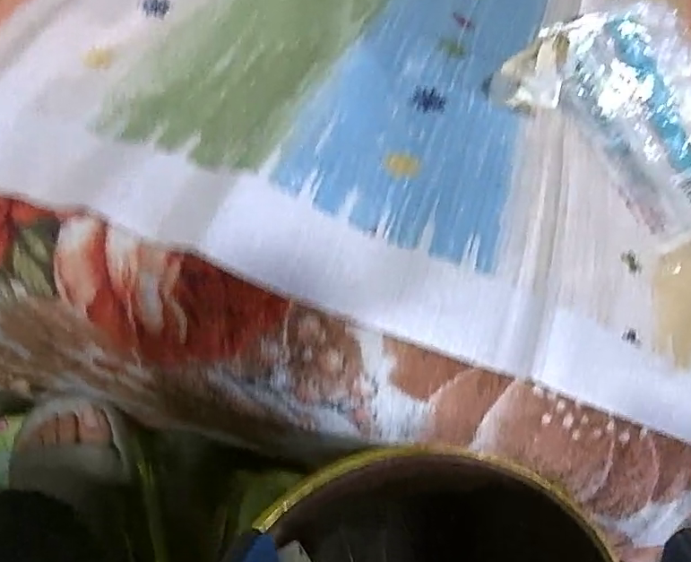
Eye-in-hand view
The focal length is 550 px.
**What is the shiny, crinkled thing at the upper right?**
It looks like a crumpled clear plastic wrapper with some blue on it.

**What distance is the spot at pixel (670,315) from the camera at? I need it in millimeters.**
282

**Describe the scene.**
A white cloth with green and blue painted-looking patches lies over a brown and red floral-patterned fabric. A shiny crinkled wrapper rests on it at the upper right. Below are a dark round opening with a yellowish rim and a foot in an open-toed sandal.

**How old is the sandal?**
Can't tell from the photo.

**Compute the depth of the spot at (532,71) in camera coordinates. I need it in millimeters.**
313

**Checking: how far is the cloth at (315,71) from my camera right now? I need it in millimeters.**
308

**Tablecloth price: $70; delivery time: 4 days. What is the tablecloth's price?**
The tablecloth's price is $70.

